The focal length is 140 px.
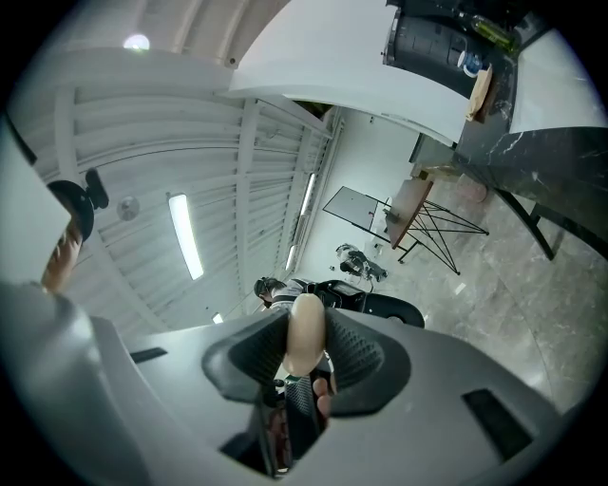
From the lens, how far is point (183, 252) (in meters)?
1.36

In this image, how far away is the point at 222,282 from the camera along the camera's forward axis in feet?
9.35

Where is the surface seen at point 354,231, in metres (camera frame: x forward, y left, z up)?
(4.514, -1.603, 0.298)

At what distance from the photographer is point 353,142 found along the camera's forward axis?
376.7 centimetres

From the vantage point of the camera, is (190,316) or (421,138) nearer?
(190,316)

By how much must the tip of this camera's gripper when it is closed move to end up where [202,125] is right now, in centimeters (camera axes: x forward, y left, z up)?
(103.4, 114.3, 133.9)

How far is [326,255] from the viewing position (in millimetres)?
5324

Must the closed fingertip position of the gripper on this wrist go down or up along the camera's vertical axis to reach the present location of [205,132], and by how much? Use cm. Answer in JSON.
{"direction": "up", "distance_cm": 129.8}

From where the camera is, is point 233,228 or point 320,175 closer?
point 233,228

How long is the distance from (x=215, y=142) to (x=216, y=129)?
165 millimetres

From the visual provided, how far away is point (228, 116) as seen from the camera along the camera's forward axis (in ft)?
4.35

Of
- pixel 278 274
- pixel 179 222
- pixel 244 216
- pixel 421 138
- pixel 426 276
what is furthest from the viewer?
pixel 278 274

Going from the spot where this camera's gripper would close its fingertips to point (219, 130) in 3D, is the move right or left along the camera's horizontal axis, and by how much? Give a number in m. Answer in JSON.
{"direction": "left", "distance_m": 1.048}

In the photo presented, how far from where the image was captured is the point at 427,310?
4.013ft

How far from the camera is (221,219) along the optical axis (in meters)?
2.13

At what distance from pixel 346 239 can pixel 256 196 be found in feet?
10.73

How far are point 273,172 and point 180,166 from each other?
5.661 feet

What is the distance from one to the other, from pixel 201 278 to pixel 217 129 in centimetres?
237.0

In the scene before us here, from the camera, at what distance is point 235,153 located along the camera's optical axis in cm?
174.6

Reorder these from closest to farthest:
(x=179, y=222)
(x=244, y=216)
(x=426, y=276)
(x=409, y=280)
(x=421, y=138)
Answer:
(x=179, y=222) → (x=426, y=276) → (x=409, y=280) → (x=244, y=216) → (x=421, y=138)

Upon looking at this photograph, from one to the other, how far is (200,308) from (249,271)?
1530mm

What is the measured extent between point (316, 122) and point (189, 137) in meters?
2.61

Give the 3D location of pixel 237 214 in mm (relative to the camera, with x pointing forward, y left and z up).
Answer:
(2350, 1179, 443)

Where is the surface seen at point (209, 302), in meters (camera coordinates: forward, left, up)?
(2.642, 2.091, -1.354)

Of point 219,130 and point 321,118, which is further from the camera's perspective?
point 321,118

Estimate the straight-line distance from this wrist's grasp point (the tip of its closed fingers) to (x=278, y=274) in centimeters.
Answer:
519.7

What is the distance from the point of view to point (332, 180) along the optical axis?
4547mm
